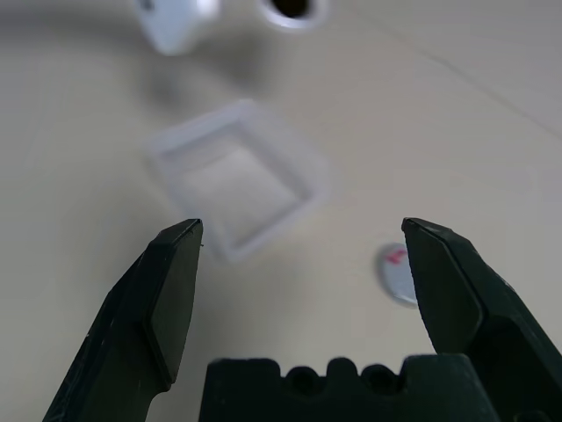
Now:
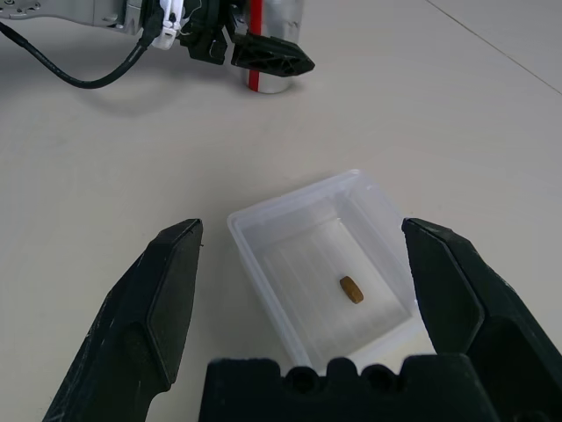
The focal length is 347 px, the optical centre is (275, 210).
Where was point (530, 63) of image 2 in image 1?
[385, 20]
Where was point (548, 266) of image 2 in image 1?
[410, 175]
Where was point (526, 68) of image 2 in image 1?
[382, 24]
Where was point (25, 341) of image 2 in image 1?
out of view
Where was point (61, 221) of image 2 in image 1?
out of view
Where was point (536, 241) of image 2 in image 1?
[401, 158]
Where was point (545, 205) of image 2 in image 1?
[405, 130]
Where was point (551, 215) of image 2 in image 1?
[409, 137]
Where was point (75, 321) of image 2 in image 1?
out of view
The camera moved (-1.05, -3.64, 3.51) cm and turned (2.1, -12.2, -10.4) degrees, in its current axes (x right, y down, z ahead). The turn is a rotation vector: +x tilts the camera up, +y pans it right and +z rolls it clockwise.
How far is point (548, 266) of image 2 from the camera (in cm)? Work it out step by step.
In image 1: (410, 175)
Lens distortion: small
Without the rotation = (410, 175) rotated by (-2.1, 12.2, 10.4) degrees = (507, 219)
Shift in y = 219 − 266 = -47 px
Pixels from centre = 219 − 210 = 9 px
Depth = (focal length × move down − pixels from centre × move ahead) ÷ shift = (347 × (-3.64) − 9 × 3.51) ÷ (-47) = (-1263.08 − 31.59) ÷ (-47) = -1294.67 ÷ (-47) = 27.5 cm
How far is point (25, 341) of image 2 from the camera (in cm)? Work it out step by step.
In image 1: out of view, so can't triangulate
Depth by eye ≈ 20.6 cm
